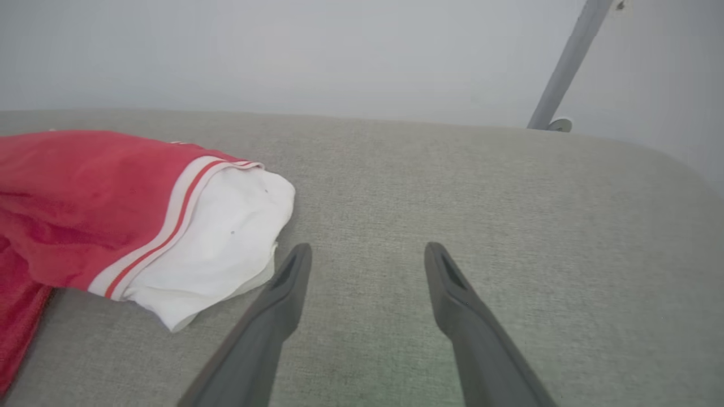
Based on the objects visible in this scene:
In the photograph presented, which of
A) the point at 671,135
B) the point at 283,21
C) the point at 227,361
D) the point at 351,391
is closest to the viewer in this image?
the point at 227,361

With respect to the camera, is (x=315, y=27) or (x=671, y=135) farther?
(x=671, y=135)

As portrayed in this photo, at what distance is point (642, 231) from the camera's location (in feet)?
0.717

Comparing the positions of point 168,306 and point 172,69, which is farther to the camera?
point 172,69

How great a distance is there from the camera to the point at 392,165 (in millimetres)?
259

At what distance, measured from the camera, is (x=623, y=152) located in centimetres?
29.4

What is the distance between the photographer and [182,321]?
0.148 meters

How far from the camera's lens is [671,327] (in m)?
0.169

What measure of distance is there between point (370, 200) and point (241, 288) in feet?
0.367

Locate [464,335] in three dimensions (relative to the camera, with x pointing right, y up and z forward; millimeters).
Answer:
(26, -34, 73)

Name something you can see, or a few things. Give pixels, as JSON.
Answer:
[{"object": "grey slanted pole", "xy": [565, 62]}]

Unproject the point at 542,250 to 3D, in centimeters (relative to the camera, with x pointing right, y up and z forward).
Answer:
(12.9, -3.4, 20.2)

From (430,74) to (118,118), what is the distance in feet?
1.366

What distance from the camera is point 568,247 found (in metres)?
0.205

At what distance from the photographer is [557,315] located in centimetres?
17.2

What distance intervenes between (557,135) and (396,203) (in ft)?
0.715

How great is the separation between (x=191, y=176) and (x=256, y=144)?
10.5 cm

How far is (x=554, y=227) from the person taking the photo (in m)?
0.216
